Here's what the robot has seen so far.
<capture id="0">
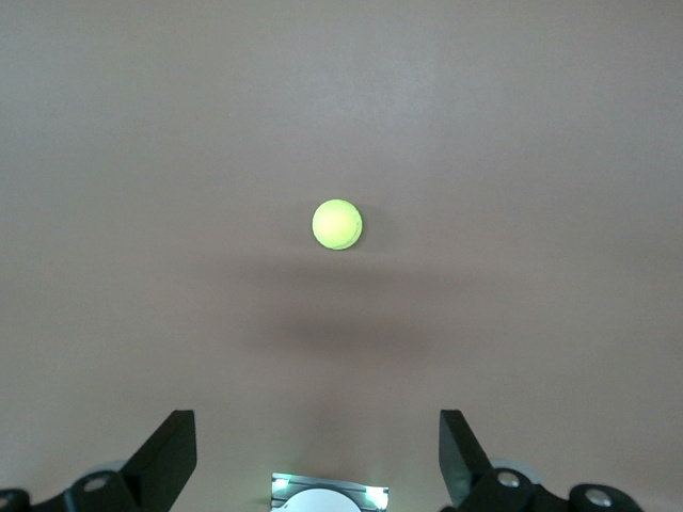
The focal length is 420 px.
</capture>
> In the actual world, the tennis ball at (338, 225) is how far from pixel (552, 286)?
31.4 cm.
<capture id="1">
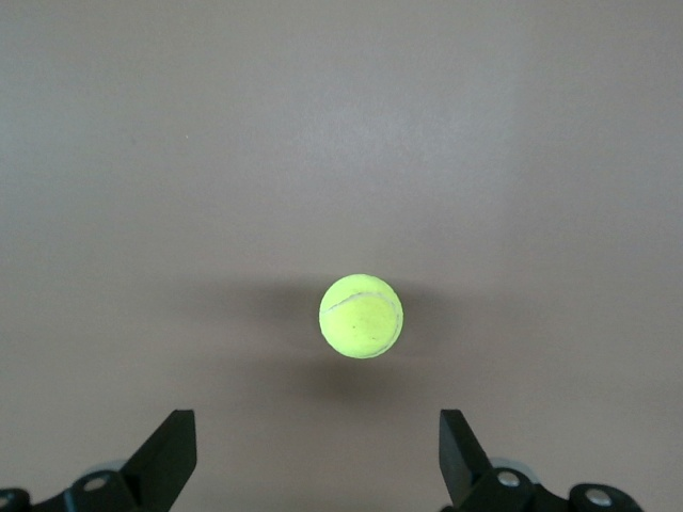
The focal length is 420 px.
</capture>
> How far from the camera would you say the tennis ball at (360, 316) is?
30.4 cm.
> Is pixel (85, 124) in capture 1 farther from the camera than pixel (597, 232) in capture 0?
Nope.
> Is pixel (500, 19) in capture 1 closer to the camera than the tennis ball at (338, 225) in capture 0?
Yep.
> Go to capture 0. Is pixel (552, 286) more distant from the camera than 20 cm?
Yep.
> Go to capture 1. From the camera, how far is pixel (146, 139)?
34.6 cm.
